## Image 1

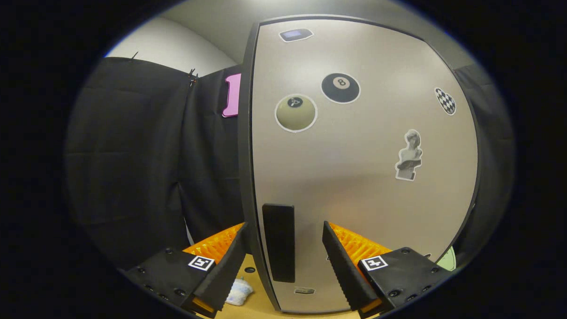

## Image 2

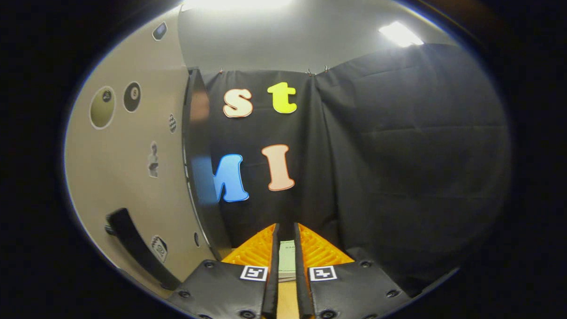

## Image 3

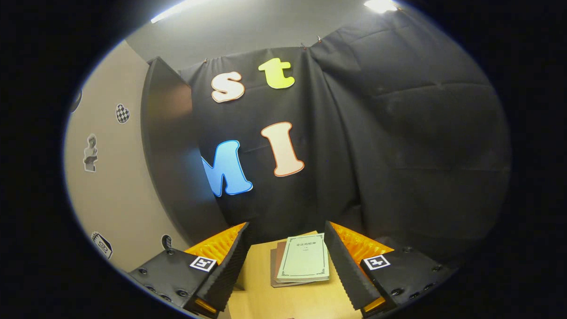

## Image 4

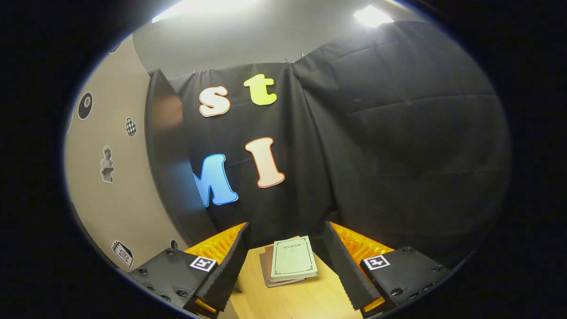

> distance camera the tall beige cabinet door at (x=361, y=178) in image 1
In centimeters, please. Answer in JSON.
{"answer_cm": 14.2}
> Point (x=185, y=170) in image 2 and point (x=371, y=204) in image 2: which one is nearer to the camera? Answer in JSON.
{"answer": "point (x=185, y=170) in image 2"}
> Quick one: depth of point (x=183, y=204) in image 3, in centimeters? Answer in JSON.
{"answer_cm": 32.9}
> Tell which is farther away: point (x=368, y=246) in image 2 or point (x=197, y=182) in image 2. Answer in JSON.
{"answer": "point (x=368, y=246) in image 2"}
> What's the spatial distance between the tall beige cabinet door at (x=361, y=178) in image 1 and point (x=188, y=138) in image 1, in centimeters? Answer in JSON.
{"answer_cm": 91.2}
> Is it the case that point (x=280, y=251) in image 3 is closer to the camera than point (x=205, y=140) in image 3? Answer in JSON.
{"answer": true}
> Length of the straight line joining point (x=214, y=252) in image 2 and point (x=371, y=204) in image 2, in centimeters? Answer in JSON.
{"answer_cm": 75.5}
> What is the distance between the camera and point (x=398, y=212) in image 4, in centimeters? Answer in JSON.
{"answer_cm": 50.0}
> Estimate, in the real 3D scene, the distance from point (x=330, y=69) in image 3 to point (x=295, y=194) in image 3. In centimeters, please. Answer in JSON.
{"answer_cm": 85.9}
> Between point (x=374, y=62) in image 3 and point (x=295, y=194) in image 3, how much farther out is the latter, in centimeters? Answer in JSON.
{"answer_cm": 34.5}
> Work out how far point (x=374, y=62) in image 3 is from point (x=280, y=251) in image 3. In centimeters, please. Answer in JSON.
{"answer_cm": 105.8}
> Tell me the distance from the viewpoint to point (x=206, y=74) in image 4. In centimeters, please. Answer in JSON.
{"answer_cm": 80.4}
